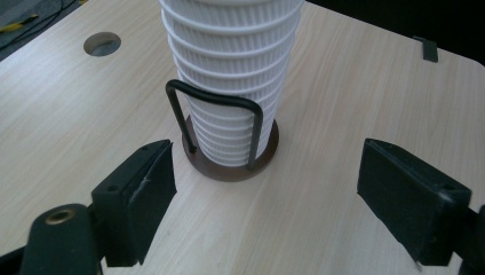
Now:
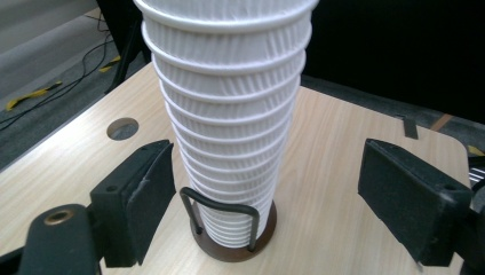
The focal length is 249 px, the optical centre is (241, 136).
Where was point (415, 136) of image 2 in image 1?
[435, 59]
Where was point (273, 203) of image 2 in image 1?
[275, 123]
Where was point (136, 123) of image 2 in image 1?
[118, 38]
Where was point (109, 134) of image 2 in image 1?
[87, 50]
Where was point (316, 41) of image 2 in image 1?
out of view
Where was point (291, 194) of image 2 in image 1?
[294, 115]
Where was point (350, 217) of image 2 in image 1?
[358, 139]
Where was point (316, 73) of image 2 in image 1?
hidden
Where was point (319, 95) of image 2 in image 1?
[329, 13]
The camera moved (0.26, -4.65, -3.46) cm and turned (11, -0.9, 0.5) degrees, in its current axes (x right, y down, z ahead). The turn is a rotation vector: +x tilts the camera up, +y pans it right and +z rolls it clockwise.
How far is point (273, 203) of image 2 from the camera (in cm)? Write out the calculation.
Match in image 1: (275, 123)
Lens distortion: small
Without the rotation = (275, 123) rotated by (-11, 0.9, -0.5) degrees = (279, 171)
Shift in y = 171 − 203 = -32 px
Pixels from centre = 171 − 136 = 35 px
Depth = (focal length × move down − pixels from centre × move ahead) / shift = (249 × (-4.65) − 35 × (-3.46)) / (-32) = (-1157.85 − (-121.1)) / (-32) = -1036.75 / (-32) = 32.4 cm
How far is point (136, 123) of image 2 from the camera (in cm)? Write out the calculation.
Match in image 1: (118, 38)
Lens distortion: small
Without the rotation = (118, 38) rotated by (-11, 0.9, -0.5) degrees = (129, 91)
Shift in y = 91 − 123 = -32 px
Pixels from centre = 91 − 136 = -45 px
Depth = (focal length × move down − pixels from centre × move ahead) / shift = (249 × (-4.65) − (-45) × (-3.46)) / (-32) = (-1157.85 − 155.7) / (-32) = -1313.55 / (-32) = 41.0 cm
